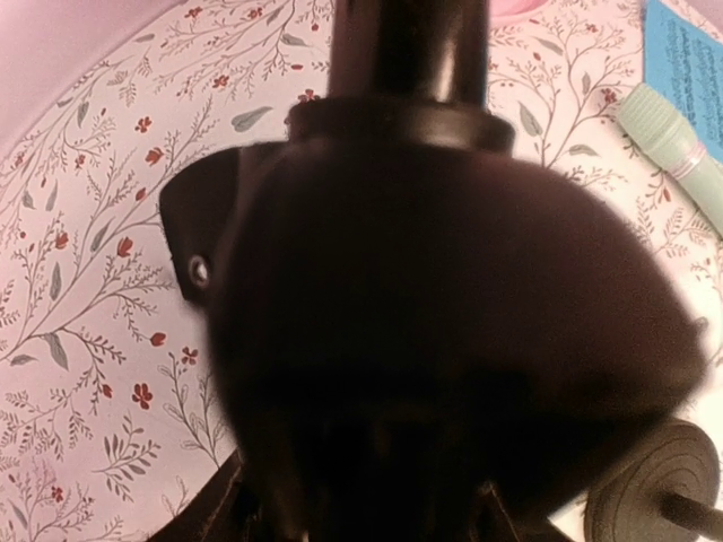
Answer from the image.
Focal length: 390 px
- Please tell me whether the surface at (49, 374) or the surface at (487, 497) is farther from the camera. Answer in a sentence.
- My answer is the surface at (49, 374).
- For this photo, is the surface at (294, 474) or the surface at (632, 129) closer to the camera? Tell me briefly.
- The surface at (294, 474).
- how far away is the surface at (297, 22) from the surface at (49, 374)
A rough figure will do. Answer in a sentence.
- It comes to 35cm.
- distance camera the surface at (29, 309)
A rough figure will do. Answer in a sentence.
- It's roughly 24cm from the lens.
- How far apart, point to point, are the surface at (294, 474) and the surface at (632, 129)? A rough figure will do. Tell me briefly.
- 30cm
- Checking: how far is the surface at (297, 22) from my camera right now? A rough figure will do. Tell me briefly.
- Roughly 29cm from the viewpoint.
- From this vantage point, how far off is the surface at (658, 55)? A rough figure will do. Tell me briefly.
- Approximately 26cm.
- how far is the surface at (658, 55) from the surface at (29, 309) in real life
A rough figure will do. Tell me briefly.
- Close to 61cm.
